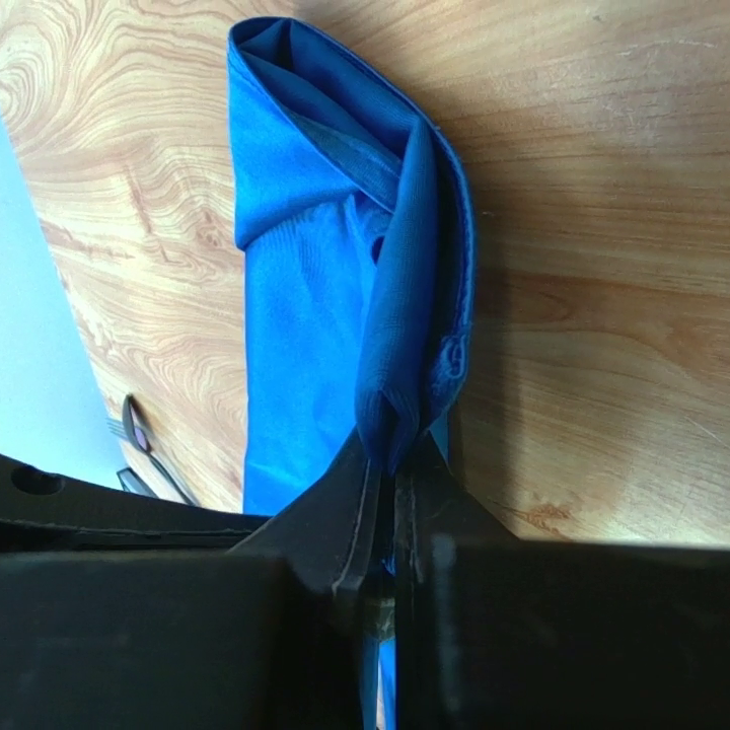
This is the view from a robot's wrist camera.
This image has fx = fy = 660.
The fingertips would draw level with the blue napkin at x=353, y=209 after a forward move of 3 inches.
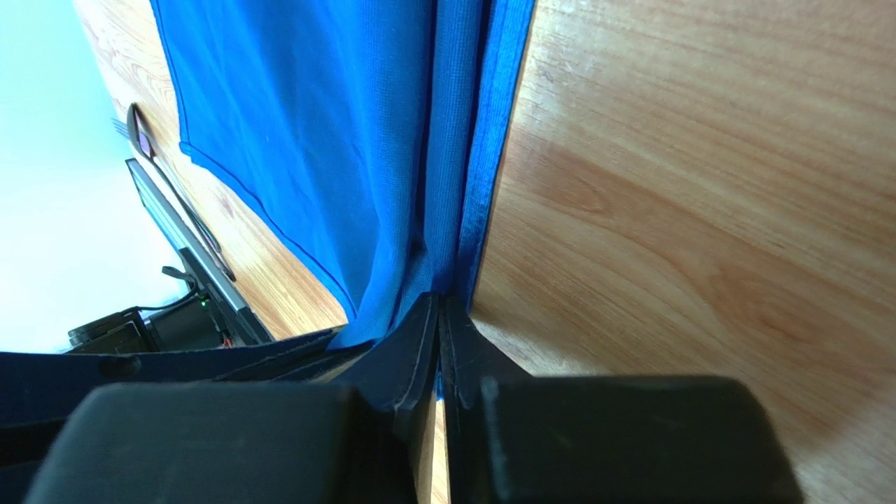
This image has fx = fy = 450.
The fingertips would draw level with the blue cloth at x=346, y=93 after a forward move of 2 inches.
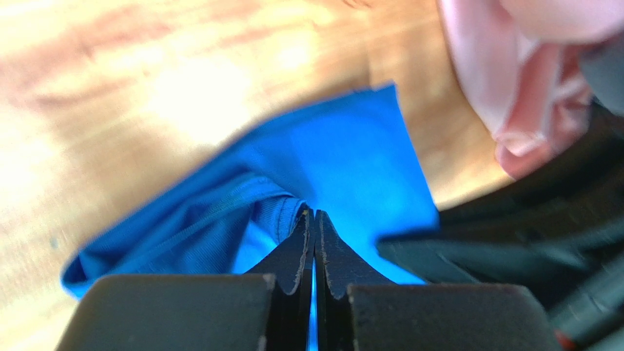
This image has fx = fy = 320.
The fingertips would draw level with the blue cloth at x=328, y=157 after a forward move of 1 inch.
